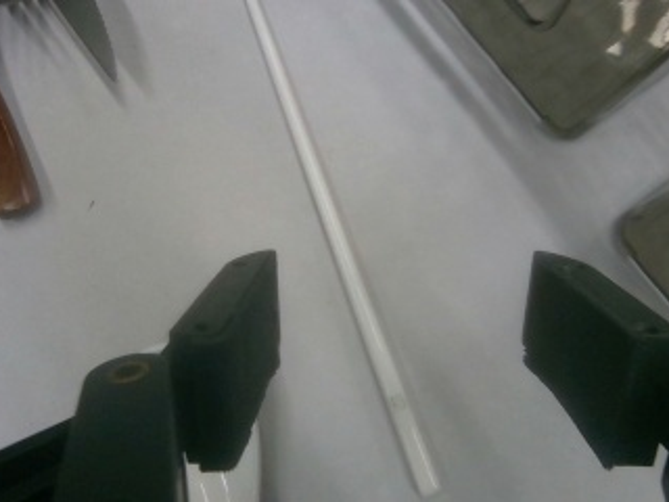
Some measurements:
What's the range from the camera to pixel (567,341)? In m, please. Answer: Estimated at 0.082 m.
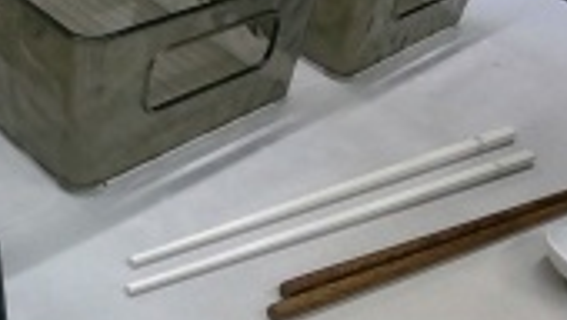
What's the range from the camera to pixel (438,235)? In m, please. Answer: Estimated at 0.338 m.
